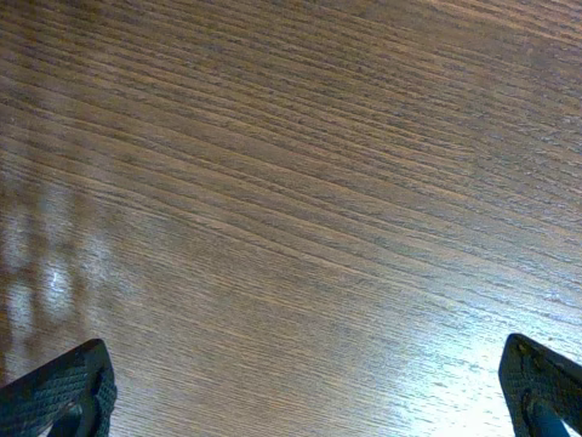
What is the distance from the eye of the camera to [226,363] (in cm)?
18.6

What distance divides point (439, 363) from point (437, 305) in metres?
0.03

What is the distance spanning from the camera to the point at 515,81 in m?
0.14

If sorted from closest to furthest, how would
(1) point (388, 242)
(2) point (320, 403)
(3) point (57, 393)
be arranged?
(3) point (57, 393) < (1) point (388, 242) < (2) point (320, 403)

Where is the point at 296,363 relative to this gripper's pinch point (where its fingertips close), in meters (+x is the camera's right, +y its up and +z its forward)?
(-0.001, -0.033, 0.086)

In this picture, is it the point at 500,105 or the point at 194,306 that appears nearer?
the point at 500,105

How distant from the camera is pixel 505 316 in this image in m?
0.16

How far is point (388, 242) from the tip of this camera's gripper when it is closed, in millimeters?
77

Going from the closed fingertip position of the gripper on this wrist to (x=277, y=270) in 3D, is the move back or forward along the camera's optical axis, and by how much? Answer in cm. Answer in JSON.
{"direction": "forward", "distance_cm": 7.3}

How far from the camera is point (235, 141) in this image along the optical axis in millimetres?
154

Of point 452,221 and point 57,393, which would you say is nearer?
point 57,393

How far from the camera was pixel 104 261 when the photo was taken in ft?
0.58

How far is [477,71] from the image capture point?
13.6 centimetres

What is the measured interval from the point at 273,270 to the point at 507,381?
0.10 m

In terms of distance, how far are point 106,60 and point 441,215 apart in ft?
0.47

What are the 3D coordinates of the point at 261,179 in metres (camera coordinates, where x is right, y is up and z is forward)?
(-0.012, 0.016, 0.157)

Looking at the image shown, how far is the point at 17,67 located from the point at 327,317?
0.525 feet

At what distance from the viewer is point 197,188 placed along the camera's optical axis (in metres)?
0.16

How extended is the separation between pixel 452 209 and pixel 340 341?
0.08 m

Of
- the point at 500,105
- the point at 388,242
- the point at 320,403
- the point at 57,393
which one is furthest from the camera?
the point at 320,403

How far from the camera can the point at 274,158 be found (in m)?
0.15

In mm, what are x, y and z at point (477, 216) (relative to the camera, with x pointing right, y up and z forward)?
(73, 1, 151)

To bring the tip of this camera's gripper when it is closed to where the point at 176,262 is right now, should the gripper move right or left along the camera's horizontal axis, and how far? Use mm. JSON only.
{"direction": "left", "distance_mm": 53}

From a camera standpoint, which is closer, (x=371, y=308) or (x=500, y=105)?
(x=500, y=105)

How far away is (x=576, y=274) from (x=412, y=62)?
0.11 meters

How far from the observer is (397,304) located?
0.546ft

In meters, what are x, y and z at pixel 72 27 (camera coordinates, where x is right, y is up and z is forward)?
(-0.081, 0.071, 0.149)
